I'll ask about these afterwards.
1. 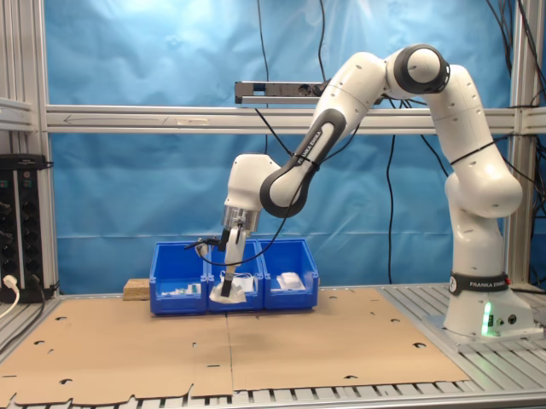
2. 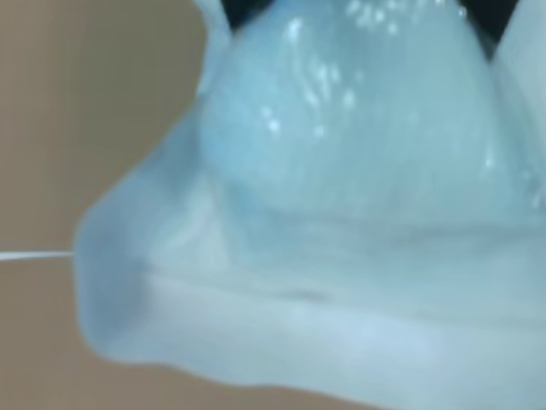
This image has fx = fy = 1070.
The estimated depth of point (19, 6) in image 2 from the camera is 23.7 centimetres.
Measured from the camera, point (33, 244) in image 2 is 22.4 centimetres away.
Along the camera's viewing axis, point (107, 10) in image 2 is 23.8 centimetres out.
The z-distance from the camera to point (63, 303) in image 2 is 22.0 centimetres.
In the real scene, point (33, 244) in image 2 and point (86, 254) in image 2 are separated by 1.2 centimetres, point to point.
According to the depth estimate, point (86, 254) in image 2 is 22.0 centimetres from the camera.
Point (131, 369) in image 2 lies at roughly 21.7 centimetres from the camera.
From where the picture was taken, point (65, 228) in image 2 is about 22.5 centimetres away.
